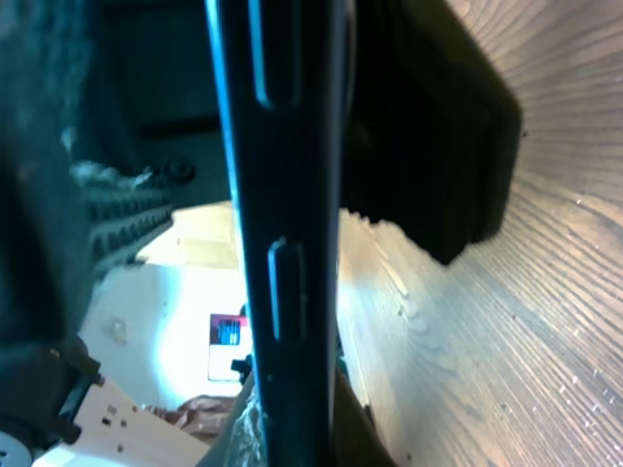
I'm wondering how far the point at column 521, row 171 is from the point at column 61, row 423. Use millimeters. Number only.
360
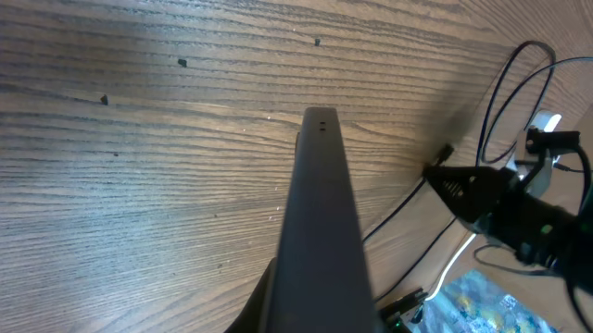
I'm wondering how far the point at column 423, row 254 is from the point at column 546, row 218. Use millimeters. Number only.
310
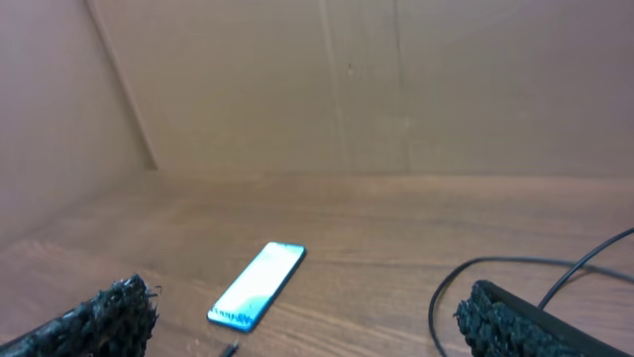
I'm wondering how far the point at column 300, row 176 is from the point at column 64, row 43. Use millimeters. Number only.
735
